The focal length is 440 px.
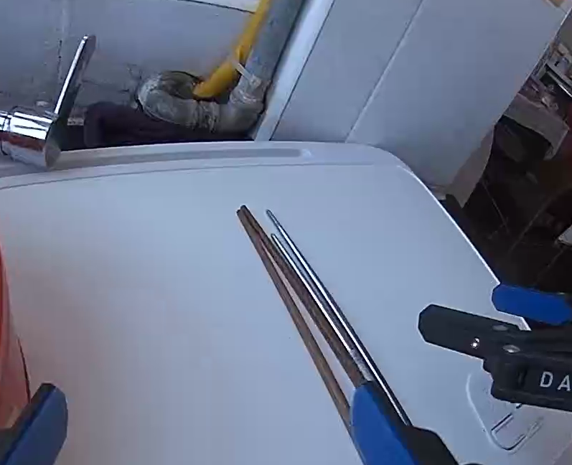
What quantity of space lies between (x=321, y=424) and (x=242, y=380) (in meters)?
0.051

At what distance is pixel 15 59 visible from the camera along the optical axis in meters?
0.333

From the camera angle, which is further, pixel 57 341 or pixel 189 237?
pixel 189 237

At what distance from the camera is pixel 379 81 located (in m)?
0.425

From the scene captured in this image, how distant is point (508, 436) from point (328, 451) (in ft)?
0.522

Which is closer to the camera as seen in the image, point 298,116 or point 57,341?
point 57,341

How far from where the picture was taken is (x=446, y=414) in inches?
10.54

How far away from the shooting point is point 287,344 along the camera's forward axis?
25.9 cm

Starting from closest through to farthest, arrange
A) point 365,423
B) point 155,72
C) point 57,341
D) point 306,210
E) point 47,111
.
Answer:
point 365,423, point 57,341, point 47,111, point 306,210, point 155,72

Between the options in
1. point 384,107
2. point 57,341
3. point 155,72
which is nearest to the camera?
point 57,341

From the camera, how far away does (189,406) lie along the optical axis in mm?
208

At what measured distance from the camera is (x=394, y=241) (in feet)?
1.225

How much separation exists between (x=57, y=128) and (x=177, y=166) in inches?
3.93

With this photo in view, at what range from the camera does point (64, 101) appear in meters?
0.269

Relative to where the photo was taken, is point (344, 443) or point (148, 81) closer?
point (344, 443)

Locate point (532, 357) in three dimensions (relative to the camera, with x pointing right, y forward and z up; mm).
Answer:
(97, 146, -44)

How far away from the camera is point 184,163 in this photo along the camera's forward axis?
34.2 cm

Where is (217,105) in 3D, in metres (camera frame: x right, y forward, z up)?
(-0.066, 0.427, 0.128)

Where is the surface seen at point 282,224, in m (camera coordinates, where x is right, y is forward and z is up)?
(-0.003, 0.333, 0.006)

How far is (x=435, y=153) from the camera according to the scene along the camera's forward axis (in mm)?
530

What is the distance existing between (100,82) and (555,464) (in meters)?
0.537

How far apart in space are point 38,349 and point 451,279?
0.329 meters

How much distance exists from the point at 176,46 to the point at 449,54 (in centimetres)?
27.7
